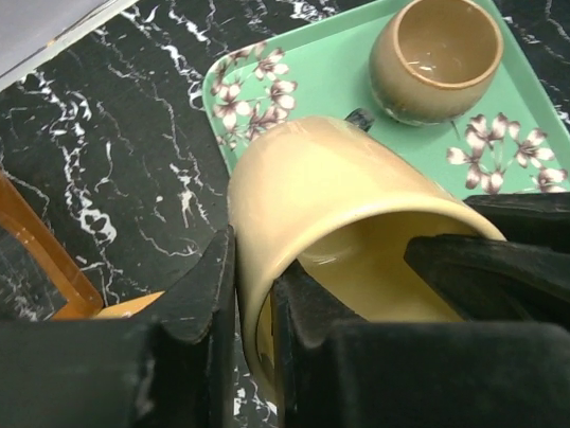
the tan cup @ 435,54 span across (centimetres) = 9
